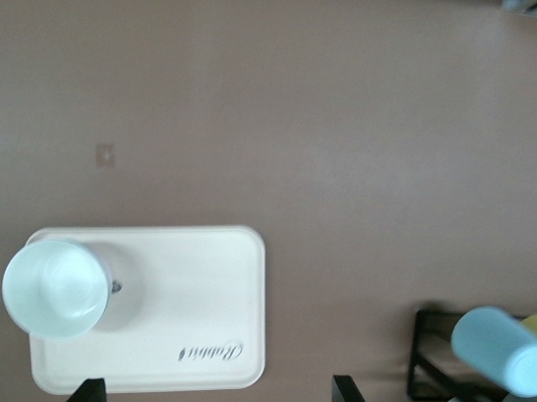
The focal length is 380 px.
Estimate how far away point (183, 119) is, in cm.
48.3
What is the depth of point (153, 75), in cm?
47.4
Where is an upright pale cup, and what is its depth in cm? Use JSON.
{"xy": [55, 289], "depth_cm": 48.2}
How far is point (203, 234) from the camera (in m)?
0.501
